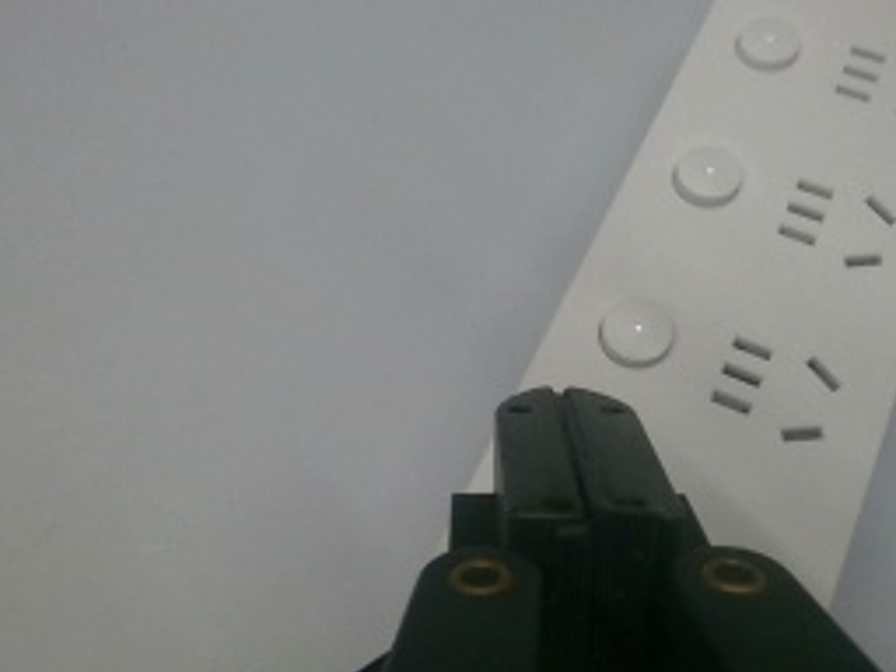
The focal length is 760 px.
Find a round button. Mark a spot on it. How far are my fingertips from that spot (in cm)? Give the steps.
Where the fingertips would meet: at (535, 446), depth ≈ 11.2 cm
Round button: at (638, 334), depth ≈ 15.3 cm
Ahead = object depth - fingertip depth = 15.3 - 11.2 = 4.1 cm
Right of the fingertips ≈ 2.4 cm
Down from the fingertips ≈ -2.0 cm
Straight-line distance = √(ahead² + right² + down²) = √(4.1² + 2.4² + (-2.0)²) = 5.2 cm
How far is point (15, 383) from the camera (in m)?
0.191
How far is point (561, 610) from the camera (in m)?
0.075
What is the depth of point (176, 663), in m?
0.164
